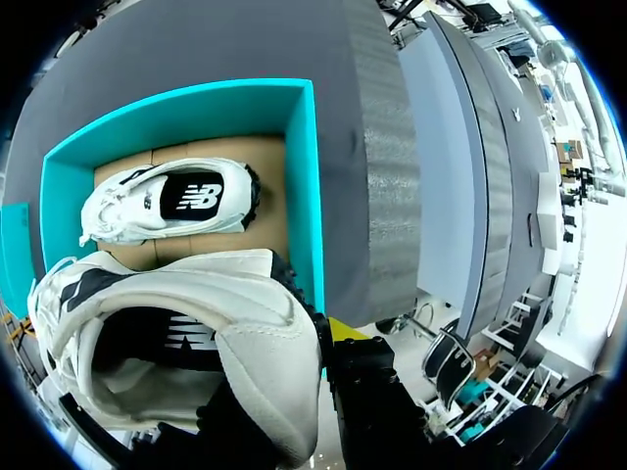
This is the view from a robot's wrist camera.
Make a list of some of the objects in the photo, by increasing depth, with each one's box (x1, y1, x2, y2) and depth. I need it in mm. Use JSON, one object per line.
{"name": "cardboard box", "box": [94, 136, 289, 270], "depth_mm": 270}
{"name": "black chair", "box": [422, 320, 476, 410], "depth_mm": 659}

